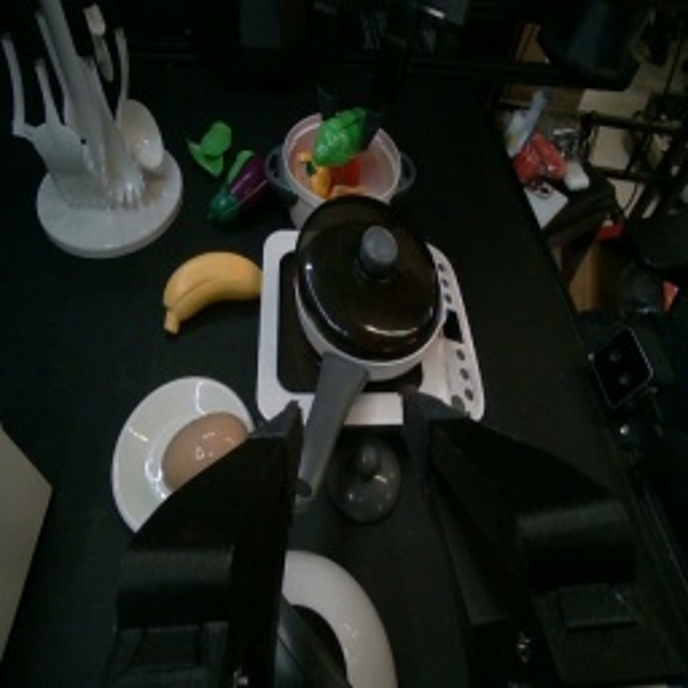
distance camera to the spot at pixel [589, 546]	7.1 centimeters.
distance camera to the spot at pixel [587, 374]	38.0 centimeters.
distance camera to the spot at pixel [200, 270]	34.5 centimeters.
distance camera to the spot at pixel [213, 611]	6.9 centimeters.
distance camera to the spot at pixel [210, 262]	34.9 centimeters.
